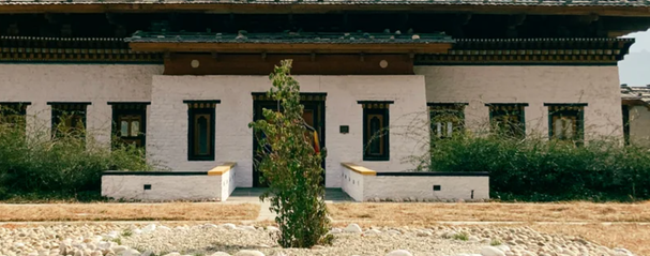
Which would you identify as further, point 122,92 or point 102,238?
point 122,92

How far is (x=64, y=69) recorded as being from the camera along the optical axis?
76.2 feet

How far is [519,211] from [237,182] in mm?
8340

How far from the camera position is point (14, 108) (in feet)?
75.3

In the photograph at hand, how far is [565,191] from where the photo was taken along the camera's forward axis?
19.4 metres

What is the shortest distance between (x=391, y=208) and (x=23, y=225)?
6.57 metres

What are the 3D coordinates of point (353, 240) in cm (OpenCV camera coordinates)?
(36, 142, 1119)

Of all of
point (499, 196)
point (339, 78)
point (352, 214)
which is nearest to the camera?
point (352, 214)

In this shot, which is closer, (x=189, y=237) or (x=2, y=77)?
(x=189, y=237)

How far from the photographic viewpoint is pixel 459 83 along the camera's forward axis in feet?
77.8

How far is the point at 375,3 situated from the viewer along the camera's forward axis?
22.6 metres

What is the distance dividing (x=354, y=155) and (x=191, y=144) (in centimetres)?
417

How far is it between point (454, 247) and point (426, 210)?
17.9 feet

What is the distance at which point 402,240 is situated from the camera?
1121cm

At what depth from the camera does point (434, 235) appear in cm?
1200

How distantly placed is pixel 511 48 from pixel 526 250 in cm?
1386

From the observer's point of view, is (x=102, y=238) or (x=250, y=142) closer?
(x=102, y=238)

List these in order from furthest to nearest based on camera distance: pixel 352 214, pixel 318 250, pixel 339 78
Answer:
pixel 339 78 → pixel 352 214 → pixel 318 250

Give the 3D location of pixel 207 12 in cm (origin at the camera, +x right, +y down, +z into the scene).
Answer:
(-311, -305, 2290)

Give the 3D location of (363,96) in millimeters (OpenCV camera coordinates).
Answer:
(978, -794, 22270)

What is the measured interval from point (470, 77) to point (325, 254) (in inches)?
577

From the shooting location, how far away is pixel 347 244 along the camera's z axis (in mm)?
10774

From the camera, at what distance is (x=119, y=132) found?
76.0ft
